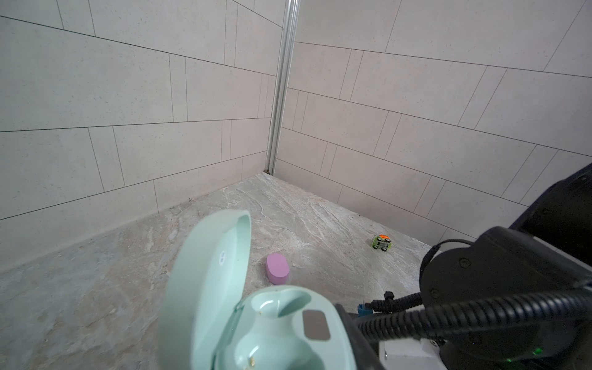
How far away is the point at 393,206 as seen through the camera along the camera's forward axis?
2.281 feet

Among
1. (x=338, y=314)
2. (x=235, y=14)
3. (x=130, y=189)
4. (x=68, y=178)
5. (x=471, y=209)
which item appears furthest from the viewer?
(x=471, y=209)

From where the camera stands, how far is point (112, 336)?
268 millimetres

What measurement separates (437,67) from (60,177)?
0.852m

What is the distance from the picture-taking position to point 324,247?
51.7 cm

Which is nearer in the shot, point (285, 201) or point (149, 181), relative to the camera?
point (149, 181)

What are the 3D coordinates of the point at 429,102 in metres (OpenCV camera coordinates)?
(0.387, -0.232, 0.564)

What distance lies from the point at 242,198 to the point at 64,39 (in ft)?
1.503

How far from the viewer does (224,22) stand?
20.07 inches

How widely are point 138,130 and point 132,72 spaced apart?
0.342 feet

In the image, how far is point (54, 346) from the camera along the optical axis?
0.248 m

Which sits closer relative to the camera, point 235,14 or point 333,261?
point 333,261

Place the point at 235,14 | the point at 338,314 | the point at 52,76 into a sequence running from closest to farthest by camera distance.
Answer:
the point at 338,314
the point at 52,76
the point at 235,14

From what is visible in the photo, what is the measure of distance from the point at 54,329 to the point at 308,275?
14.97 inches

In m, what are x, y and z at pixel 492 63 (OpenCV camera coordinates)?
(0.477, -0.285, 0.482)

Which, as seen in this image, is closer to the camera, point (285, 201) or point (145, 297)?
point (145, 297)

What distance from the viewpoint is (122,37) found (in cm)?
36.7

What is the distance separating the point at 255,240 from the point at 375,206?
0.456 metres

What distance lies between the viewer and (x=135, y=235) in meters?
0.437

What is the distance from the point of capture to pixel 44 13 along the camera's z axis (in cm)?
29.0

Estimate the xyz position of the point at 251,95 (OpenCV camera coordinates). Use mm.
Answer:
(-121, -301, 680)

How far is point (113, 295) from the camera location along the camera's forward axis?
31.6 centimetres

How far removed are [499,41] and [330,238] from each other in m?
0.572
